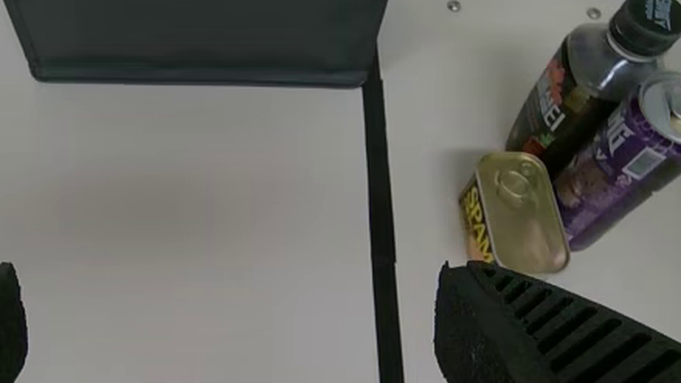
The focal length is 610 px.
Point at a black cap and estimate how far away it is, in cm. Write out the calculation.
Location: (647, 25)
Edges: (622, 4), (674, 43)
Apparent size = √((674 − 622)² + (43 − 4)²) = 65 px
Physical size ≈ 3.9 cm
Distance = focal length × physical size ÷ apparent size = 610 × 3.9 ÷ 65 = 36.6 cm
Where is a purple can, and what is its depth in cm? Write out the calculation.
Location: (674, 118)
Edges: (607, 123), (659, 188)
Apparent size = √((659 − 607)² + (188 − 123)²) = 83 px
Physical size ≈ 5.3 cm
Distance = focal length × physical size ÷ apparent size = 610 × 5.3 ÷ 83 = 39.0 cm
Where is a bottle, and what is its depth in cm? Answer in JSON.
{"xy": [602, 59], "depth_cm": 39.6}
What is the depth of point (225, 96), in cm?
52.9
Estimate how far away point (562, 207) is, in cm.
44.7
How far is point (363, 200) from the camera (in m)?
0.493
